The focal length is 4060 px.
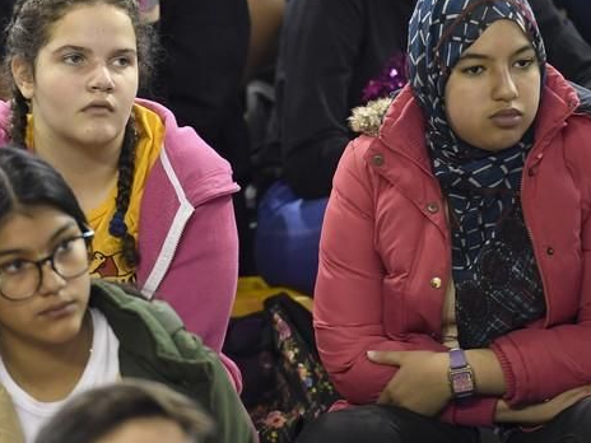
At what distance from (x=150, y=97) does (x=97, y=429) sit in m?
2.71

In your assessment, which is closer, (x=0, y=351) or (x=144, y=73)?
(x=0, y=351)

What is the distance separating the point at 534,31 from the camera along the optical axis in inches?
235

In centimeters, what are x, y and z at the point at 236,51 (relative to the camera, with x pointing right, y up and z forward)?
(-10, 30, 714)

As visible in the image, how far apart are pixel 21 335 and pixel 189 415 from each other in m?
0.97

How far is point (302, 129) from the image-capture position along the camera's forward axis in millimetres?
6860

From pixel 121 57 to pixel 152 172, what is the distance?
199mm

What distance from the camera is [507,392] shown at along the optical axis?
18.9 feet

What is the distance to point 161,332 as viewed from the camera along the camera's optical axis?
205 inches

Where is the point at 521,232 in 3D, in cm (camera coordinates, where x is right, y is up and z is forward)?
(33, -2, 589)

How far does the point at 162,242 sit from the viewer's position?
595 centimetres

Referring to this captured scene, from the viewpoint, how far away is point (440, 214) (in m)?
5.90

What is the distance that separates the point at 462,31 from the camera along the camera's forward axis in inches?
232

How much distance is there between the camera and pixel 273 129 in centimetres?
731

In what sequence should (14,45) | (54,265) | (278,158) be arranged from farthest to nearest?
(278,158)
(14,45)
(54,265)

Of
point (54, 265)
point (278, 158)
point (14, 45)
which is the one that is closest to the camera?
point (54, 265)

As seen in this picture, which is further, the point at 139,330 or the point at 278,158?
the point at 278,158

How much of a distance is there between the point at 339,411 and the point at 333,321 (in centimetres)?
21

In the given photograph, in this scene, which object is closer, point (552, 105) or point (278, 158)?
point (552, 105)

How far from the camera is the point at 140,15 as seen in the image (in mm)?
6271

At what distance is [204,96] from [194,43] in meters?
0.10

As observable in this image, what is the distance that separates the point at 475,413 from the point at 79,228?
2.87 feet

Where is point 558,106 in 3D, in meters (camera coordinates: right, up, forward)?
(0.38, 0.17, 5.92)
